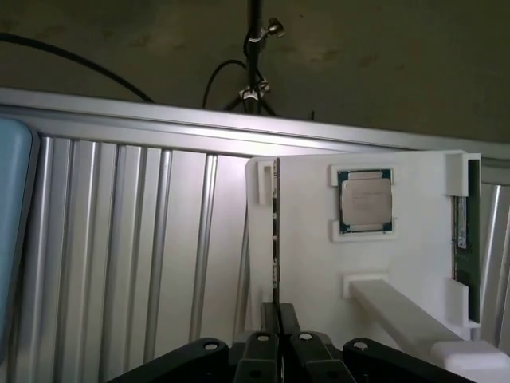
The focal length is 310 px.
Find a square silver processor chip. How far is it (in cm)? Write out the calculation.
Location: (365, 191)
Opposite edges: (366, 171), (366, 230)
Apparent size = 230 - 171 = 59 px
Actual size ~ 5.0 cm
Depth = focal length * actual size / apparent size = 310 * 5.0 / 59 = 26.3 cm
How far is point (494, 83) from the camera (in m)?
1.150
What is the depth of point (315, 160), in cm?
27.3
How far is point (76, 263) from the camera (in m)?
0.275
